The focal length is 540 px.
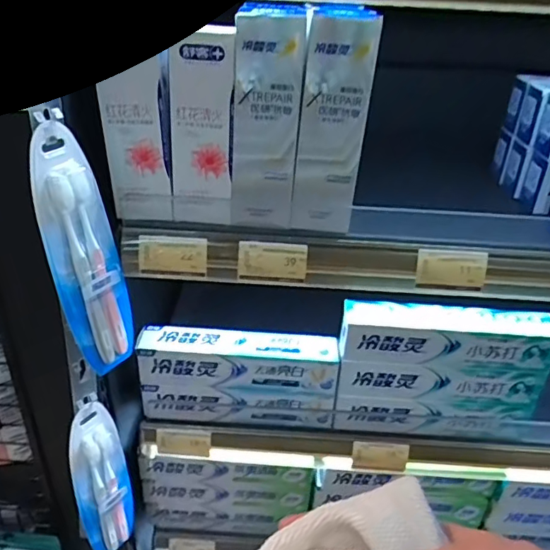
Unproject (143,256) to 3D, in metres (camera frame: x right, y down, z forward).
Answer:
(-0.128, -0.018, 0.524)

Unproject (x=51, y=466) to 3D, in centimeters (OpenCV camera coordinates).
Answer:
(-27.2, 23.3, 64.7)

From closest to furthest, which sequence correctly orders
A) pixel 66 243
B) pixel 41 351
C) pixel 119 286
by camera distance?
pixel 66 243, pixel 119 286, pixel 41 351

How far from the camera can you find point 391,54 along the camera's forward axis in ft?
3.09

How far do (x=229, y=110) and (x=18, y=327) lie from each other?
1.014ft

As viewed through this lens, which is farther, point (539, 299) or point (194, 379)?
point (194, 379)

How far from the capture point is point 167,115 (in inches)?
18.90

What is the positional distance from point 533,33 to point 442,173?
12.64 inches

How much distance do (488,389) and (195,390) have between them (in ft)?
1.12

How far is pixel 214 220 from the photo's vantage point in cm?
53.0

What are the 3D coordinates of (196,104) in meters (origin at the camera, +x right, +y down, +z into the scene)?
(-0.069, -0.149, 0.475)

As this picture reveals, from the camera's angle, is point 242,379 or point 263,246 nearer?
point 263,246

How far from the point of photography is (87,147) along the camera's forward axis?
47.0 centimetres

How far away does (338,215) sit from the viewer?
52.2 centimetres

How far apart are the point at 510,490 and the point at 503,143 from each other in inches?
17.66

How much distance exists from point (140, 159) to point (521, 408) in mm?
513

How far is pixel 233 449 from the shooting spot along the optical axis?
2.209 feet

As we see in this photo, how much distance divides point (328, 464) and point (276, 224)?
337mm

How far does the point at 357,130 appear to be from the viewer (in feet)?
1.58

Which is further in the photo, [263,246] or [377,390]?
[377,390]

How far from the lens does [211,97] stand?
471 mm

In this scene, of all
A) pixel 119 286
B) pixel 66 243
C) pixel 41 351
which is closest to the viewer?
pixel 66 243

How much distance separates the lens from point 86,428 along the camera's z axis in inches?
22.84
